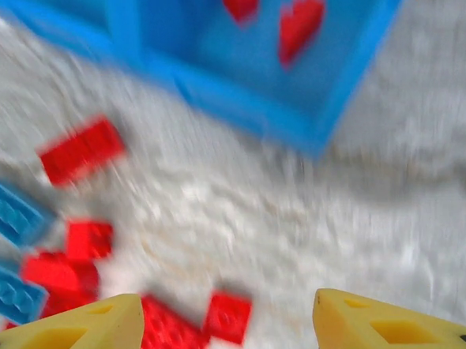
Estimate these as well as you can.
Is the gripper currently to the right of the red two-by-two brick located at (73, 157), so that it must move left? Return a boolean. True
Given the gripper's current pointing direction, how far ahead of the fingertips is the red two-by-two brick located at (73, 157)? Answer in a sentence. The gripper's remaining advance to be level with the red two-by-two brick located at (73, 157) is 17 cm.
